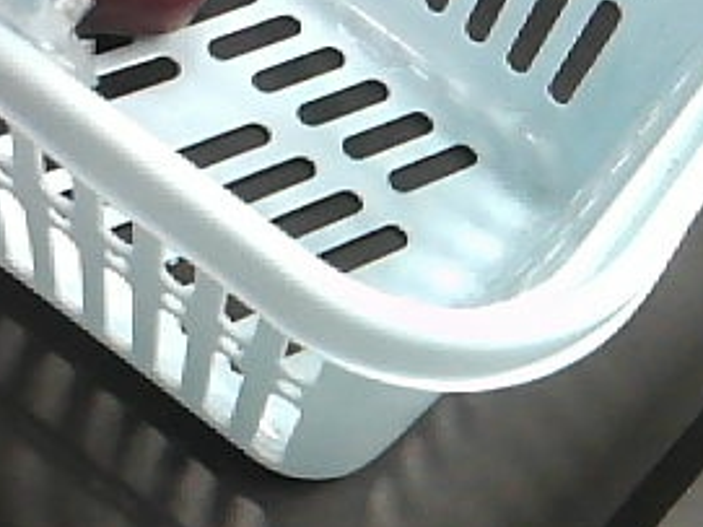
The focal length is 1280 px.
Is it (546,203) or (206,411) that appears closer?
(206,411)

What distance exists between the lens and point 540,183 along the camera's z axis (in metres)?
0.412

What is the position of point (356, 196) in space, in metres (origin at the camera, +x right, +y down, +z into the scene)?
(0.001, -0.021, 0.399)

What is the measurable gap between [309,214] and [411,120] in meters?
0.050

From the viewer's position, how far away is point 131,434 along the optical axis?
356 mm

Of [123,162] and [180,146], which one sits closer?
[123,162]

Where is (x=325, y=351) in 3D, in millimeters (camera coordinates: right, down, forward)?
(-5, 16, 225)

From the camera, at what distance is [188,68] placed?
1.339 feet

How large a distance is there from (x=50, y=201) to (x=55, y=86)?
0.217 ft

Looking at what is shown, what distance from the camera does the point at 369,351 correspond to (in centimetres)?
22.2

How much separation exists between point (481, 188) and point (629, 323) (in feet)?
0.208

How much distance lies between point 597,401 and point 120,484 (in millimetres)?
146

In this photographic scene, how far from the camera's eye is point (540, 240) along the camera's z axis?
1.310 ft

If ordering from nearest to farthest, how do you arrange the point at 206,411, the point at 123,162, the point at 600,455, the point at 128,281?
the point at 123,162
the point at 128,281
the point at 206,411
the point at 600,455

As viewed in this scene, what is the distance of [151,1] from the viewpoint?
14.65 inches

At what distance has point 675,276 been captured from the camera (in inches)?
16.36

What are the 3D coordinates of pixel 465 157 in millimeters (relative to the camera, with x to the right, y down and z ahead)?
(37, -34, 416)

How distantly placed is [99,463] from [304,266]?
153mm

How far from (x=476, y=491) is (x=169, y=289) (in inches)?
4.98

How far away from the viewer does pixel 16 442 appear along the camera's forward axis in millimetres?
348

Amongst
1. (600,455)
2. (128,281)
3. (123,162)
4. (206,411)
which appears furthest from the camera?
(600,455)

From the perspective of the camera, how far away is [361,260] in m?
0.389
